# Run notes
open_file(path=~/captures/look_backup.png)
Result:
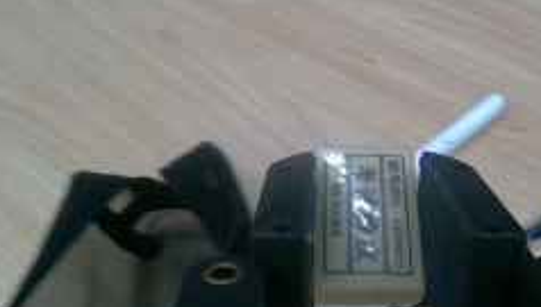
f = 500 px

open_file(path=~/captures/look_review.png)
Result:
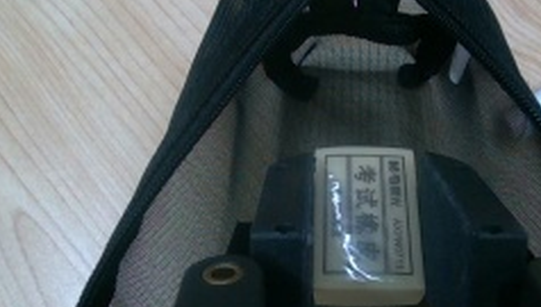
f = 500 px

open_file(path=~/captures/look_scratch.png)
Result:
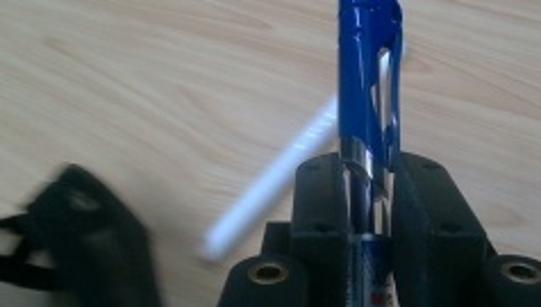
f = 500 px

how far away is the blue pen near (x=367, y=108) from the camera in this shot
Roughly 102 mm.
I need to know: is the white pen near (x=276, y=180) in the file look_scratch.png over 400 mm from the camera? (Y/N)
N.
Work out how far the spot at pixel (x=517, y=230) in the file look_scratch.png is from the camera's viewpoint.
Roughly 196 mm.
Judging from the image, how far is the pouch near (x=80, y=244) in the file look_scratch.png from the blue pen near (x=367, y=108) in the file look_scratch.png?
Roughly 117 mm.
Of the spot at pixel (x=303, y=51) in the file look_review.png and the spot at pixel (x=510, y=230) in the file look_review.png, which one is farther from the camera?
The spot at pixel (x=303, y=51) in the file look_review.png.
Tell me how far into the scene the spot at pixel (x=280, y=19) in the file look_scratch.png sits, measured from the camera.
Roughly 296 mm.
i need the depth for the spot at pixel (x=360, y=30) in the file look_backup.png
Roughly 333 mm.
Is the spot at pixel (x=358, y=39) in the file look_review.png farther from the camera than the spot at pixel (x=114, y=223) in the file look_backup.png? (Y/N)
N.
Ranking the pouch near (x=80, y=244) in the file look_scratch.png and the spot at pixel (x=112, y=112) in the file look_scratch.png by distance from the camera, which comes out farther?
The spot at pixel (x=112, y=112) in the file look_scratch.png.
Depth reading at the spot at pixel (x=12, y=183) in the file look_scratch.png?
Roughly 284 mm.
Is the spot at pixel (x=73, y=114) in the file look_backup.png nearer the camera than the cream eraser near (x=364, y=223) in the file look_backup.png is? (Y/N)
N.
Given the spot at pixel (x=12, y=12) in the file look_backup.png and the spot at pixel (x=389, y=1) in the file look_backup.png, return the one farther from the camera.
The spot at pixel (x=12, y=12) in the file look_backup.png.
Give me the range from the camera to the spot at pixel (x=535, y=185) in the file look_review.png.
Roughly 162 mm.
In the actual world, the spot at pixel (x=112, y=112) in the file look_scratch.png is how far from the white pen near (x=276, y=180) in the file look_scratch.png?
Roughly 117 mm.
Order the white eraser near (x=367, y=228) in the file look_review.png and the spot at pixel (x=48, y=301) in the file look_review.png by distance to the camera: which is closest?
The white eraser near (x=367, y=228) in the file look_review.png.
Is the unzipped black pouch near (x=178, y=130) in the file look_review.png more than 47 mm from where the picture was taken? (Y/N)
Y.
